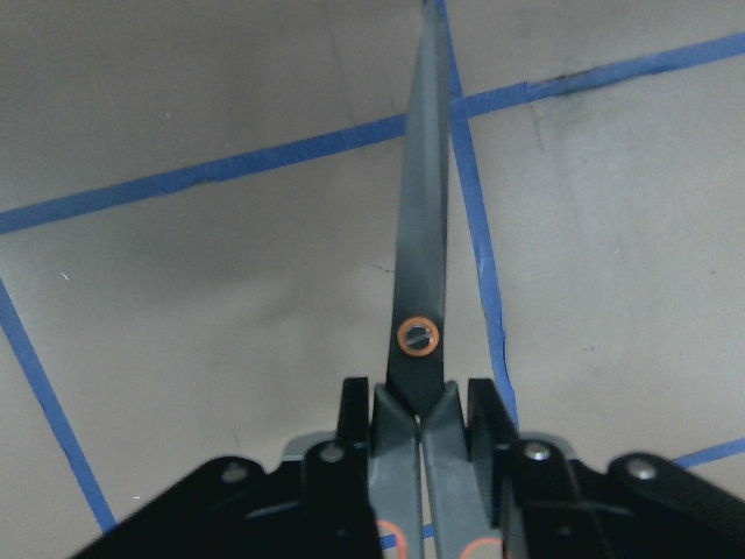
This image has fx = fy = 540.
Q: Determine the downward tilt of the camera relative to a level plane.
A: 73°
